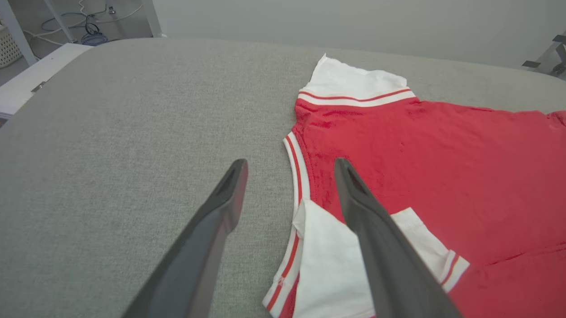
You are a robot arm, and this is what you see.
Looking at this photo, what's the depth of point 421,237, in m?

0.189 meters

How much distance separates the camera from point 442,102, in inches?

12.4 inches

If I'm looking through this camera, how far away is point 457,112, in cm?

29.4 centimeters

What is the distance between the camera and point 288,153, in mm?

231 millimeters

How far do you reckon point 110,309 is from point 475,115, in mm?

453 millimeters

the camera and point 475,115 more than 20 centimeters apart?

yep

